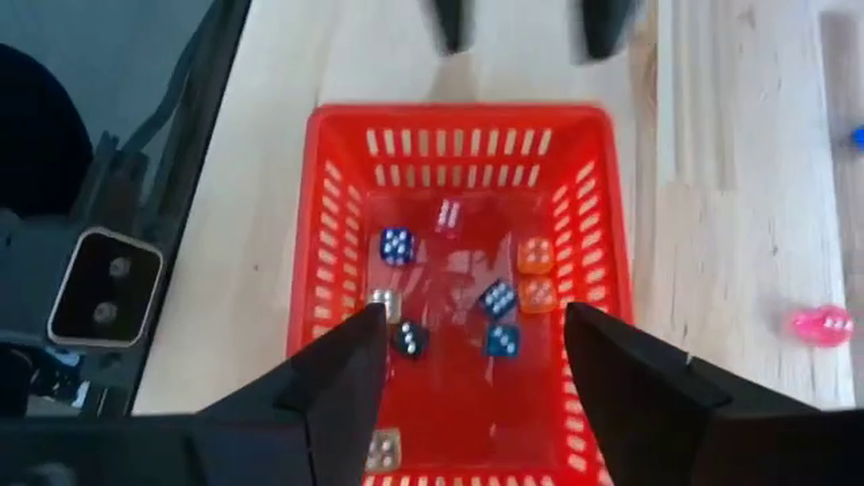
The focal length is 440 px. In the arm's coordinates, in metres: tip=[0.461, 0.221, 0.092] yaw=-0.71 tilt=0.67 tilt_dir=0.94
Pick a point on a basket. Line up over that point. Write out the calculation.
Basket: at (515, 159)
Spot straight below the gripper: (477, 345)
Gap right in the image ≈ 0.018 m
Gap up in the image ≈ 0.077 m
Image right, in the arm's axes = (cos(yaw), sin(yaw)) = (cos(-0.71), sin(-0.71)) = (0.758, -0.652)
Image up, in the arm's axes = (-sin(yaw), cos(yaw)) = (0.652, 0.758)
Move = gap right × image right + gap up × image up = 0.018 × (0.758, -0.652) + 0.077 × (0.652, 0.758) = (0.064, 0.047) m
New position = tip + move = (0.461, 0.221) + (0.064, 0.047) = (0.525, 0.268) m
Length of the move = √(0.064² + 0.047²) = 0.079 m
Lined up to begin with (within 0.02 m)? 0.079 ≥ 0.02, so no
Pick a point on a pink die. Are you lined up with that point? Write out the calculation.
Pink die: at (824, 326)
Spot straight below the gripper: (477, 345)
Gap right in the image ≈ 0.151 m
Gap up in the image ≈ 0.008 m
Image right, in the arm's axes = (cos(yaw), sin(yaw)) = (cos(-0.71), sin(-0.71)) = (0.758, -0.652)
Image up, in the arm's axes = (-sin(yaw), cos(yaw)) = (0.652, 0.758)
Move = gap right × image right + gap up × image up = 0.151 × (0.758, -0.652) + 0.008 × (0.652, 0.758) = (0.120, -0.092) m
New position = tip + move = (0.461, 0.221) + (0.120, -0.092) = (0.581, 0.129) m
Length of the move = √(0.120² + (-0.092)²) = 0.151 m
Lined up (within 0.02 m)? 0.151 ≥ 0.02, so no
